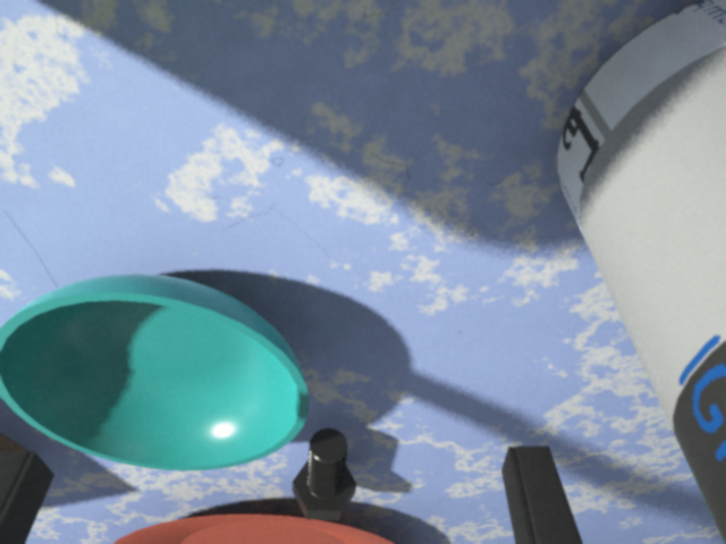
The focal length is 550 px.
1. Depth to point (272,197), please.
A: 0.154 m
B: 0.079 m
A
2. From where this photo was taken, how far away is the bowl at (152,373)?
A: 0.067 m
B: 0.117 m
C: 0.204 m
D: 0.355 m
C
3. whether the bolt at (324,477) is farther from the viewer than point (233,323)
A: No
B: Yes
B
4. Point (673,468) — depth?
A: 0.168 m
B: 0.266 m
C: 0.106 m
B
